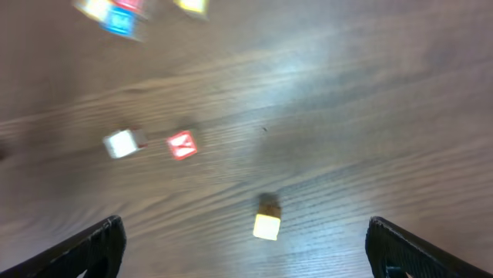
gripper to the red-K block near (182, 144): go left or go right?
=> left
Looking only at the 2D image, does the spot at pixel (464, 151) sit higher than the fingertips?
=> yes
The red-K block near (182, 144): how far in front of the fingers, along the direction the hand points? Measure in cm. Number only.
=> 21.0
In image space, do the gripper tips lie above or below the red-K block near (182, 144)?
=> below
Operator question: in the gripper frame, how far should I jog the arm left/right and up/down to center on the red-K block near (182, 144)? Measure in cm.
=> left: 7.9, then down: 6.6
